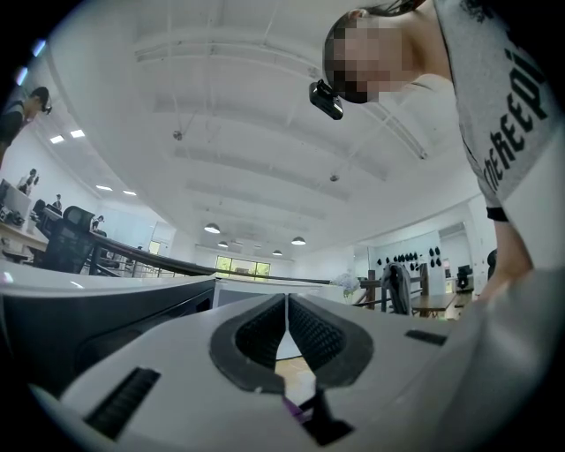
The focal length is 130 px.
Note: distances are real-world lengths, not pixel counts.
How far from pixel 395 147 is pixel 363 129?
0.781m

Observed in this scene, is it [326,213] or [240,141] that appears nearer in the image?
[240,141]

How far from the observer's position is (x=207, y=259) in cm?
486.2

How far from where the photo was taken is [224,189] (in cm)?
346.7

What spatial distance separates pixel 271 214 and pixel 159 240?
405.4cm

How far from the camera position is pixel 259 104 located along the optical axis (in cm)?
168.9

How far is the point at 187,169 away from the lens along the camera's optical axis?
9.335 ft

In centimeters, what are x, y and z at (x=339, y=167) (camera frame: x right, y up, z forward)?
(123.9, 124.5, 256.6)

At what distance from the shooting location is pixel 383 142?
1.830 m

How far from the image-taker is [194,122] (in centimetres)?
187.4

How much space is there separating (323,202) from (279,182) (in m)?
1.364

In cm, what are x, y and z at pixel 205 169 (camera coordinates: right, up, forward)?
(-186.6, 139.4, 286.8)

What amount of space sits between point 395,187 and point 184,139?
4.949 m

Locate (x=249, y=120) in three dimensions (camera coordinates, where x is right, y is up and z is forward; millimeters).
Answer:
(-558, 1849, 1943)

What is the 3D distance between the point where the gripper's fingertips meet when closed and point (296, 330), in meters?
0.037

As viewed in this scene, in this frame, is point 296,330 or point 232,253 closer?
point 296,330

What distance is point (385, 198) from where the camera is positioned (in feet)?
9.818

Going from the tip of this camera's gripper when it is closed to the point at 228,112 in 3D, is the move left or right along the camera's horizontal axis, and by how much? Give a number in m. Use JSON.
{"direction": "left", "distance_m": 0.923}

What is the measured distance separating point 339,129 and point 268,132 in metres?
1.254

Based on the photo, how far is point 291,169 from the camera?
2835 millimetres

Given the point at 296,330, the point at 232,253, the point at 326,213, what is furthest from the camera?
the point at 232,253

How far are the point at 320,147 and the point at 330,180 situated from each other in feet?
2.863

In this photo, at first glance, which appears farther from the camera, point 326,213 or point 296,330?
point 326,213

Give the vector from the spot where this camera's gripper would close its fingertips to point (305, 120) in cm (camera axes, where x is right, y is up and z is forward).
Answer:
(40.5, 181.8, 175.7)

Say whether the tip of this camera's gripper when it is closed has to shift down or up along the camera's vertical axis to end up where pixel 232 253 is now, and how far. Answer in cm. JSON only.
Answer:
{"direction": "down", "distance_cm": 112.3}

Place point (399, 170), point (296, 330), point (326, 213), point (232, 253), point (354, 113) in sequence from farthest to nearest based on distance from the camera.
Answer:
point (232, 253), point (326, 213), point (399, 170), point (354, 113), point (296, 330)

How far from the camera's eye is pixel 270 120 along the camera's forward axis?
193.3 cm
